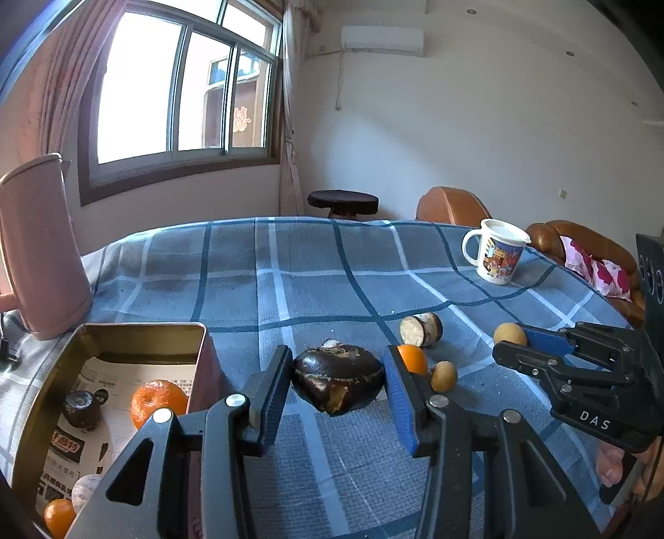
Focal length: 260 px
Give the range difference of the desk @ (291, 265) relative to the small tan fruit @ (444, 375). [mm]
174 millimeters
Give the range difference of the spot at pixel (279, 161) relative to the cartoon mug @ (498, 257). [mm]
1810 millimeters
Give the range difference of the spot at pixel (415, 135) relative to the spot at pixel (446, 372). [mm]
1870 millimeters
Give the range difference of the spot at pixel (318, 80) relative to the spot at pixel (365, 375). [mm]
1872 millimeters
